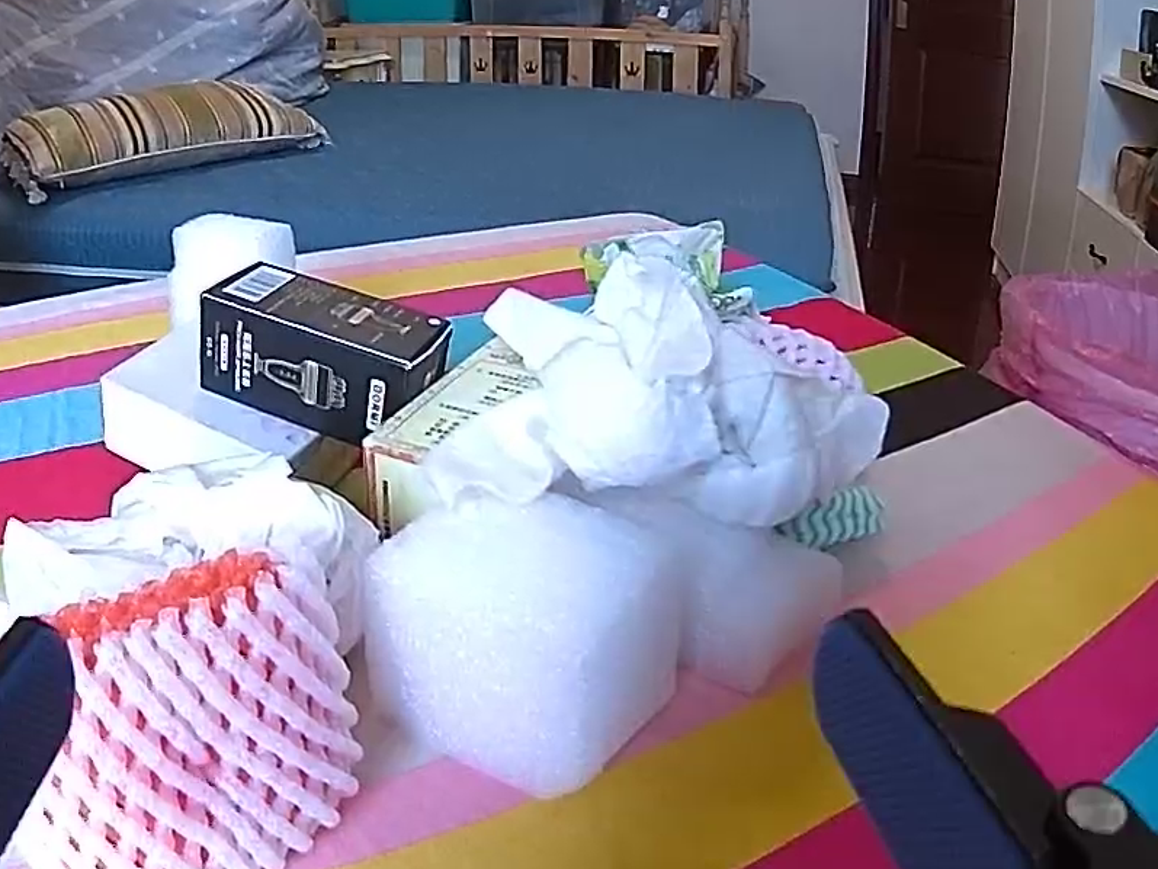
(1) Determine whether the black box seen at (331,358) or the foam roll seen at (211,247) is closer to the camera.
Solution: The black box
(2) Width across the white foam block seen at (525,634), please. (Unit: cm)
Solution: 7.8 cm
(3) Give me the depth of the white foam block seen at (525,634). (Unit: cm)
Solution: 19.1 cm
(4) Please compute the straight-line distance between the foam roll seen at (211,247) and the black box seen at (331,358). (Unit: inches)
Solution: 4.7 in
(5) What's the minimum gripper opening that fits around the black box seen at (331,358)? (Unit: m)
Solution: 0.052 m
